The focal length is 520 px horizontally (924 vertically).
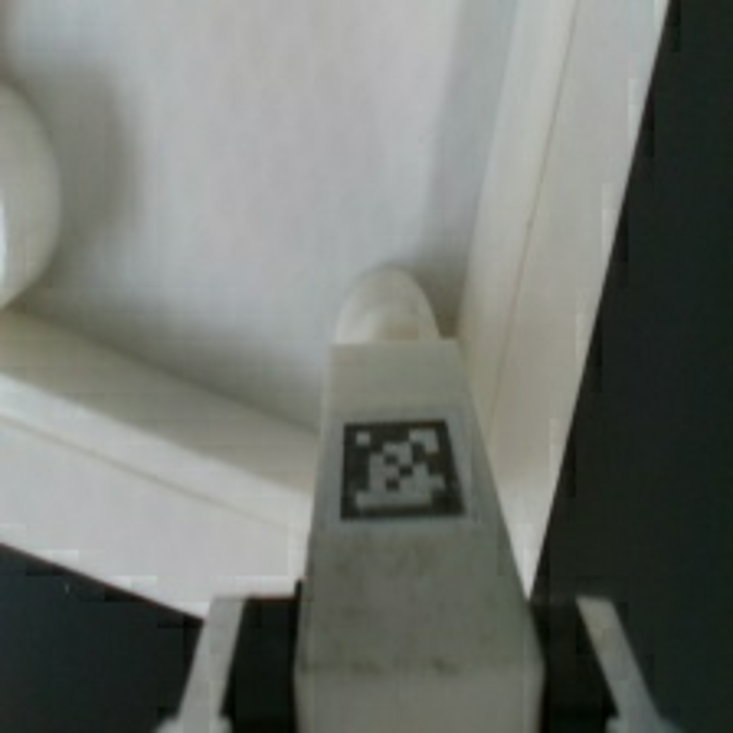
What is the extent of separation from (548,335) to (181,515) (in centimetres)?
10.1

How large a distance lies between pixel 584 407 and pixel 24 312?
0.562 feet

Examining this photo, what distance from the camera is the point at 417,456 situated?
0.280ft

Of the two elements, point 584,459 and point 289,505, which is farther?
point 584,459

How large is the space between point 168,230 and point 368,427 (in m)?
0.088

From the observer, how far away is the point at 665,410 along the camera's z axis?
16.8 cm

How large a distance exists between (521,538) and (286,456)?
0.068 m

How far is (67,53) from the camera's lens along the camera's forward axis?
0.141m

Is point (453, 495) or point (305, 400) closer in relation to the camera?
point (453, 495)

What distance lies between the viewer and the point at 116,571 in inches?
5.61

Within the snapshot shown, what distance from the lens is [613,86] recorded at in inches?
4.79

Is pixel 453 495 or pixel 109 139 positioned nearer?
pixel 453 495

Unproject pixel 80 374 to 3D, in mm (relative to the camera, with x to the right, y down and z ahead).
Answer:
(-80, 2, 143)

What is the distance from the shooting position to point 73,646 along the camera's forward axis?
0.576 ft

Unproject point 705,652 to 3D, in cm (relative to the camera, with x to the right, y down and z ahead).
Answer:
(12.0, 5.9, 18.6)

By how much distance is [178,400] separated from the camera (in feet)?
0.491

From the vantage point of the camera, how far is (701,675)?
18.8cm

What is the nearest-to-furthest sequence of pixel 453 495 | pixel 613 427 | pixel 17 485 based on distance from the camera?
pixel 453 495, pixel 17 485, pixel 613 427

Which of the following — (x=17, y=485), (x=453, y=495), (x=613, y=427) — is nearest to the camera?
(x=453, y=495)

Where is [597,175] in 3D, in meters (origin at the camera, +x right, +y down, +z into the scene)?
(0.054, -0.025, 0.125)

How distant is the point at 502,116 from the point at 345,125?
4.4cm

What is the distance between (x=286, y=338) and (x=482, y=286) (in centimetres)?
5.9

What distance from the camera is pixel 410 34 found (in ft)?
0.469
